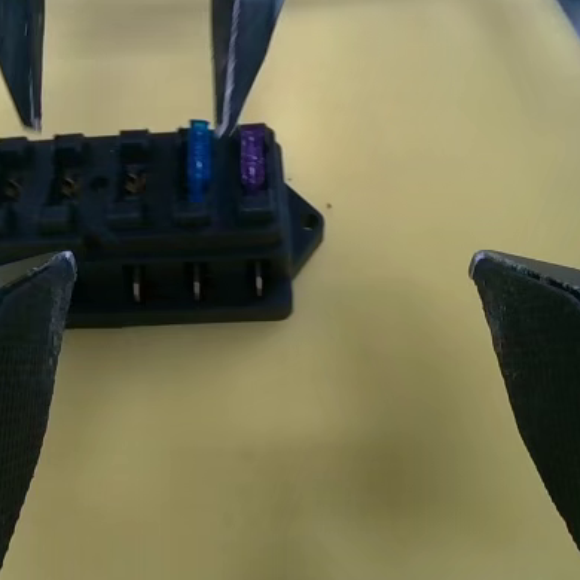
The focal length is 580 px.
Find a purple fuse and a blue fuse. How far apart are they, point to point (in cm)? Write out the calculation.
Purple fuse: at (252, 156), depth ≈ 13.7 cm
Blue fuse: at (201, 159), depth ≈ 13.6 cm
Gap in the image plane ≈ 1.2 cm
Depth gap = 13.7 - 13.6 = 0.1 cm
Distance = √(gap in the image plane² + depth gap²) = √(1.2² + 0.1²) = 1.2 cm
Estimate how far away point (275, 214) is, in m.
0.130
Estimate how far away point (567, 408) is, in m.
0.074
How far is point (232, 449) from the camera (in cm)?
12.3
